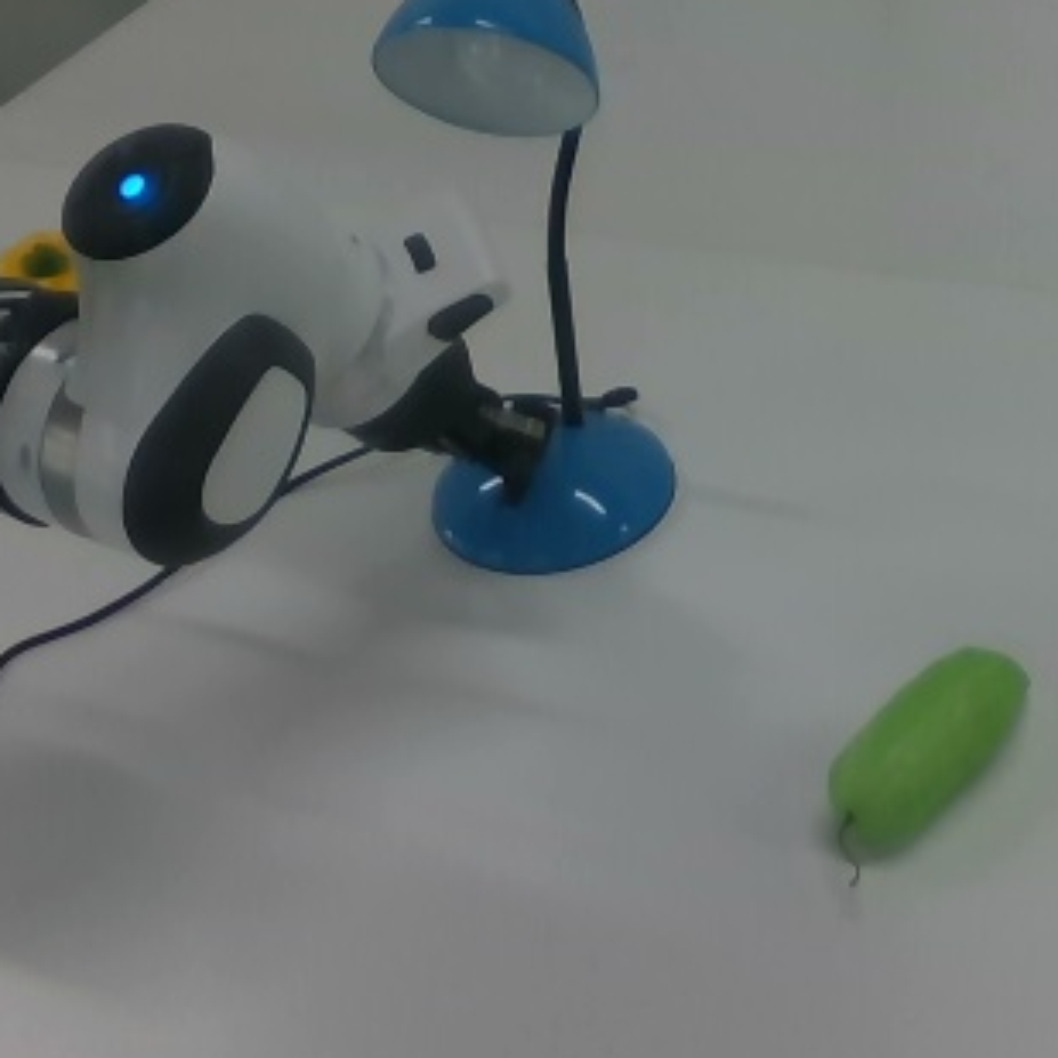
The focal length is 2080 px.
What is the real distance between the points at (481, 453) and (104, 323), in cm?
28.1
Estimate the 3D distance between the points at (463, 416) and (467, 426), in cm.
1.4
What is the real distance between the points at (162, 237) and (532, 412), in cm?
27.1
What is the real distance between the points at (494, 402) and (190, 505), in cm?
22.7
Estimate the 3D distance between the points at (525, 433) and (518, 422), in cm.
0.7
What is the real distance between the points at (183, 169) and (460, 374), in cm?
21.7
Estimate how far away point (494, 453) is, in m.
1.096
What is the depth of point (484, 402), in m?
1.042
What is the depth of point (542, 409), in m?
1.050
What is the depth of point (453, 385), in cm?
101.2
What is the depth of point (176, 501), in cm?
84.8
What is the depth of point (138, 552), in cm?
86.2
